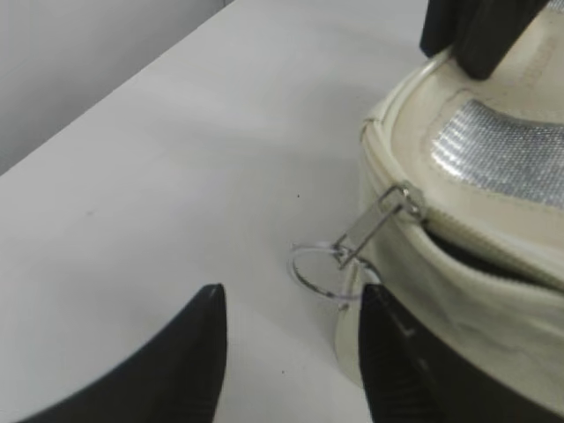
measured depth of the silver slider at <375, 227>: 129 millimeters
the zipper at <406, 203> distance from viewpoint: 113 millimeters
the zipper at <406, 203> → the silver slider at <375, 227> length: 18 millimeters
the spot at pixel <169, 226>/the spot at pixel <319, 301> closer to camera: The spot at pixel <319, 301>
the spot at pixel <443, 272> distance from lens: 111 millimeters
the spot at pixel <484, 232> z distance from camera: 102 millimeters
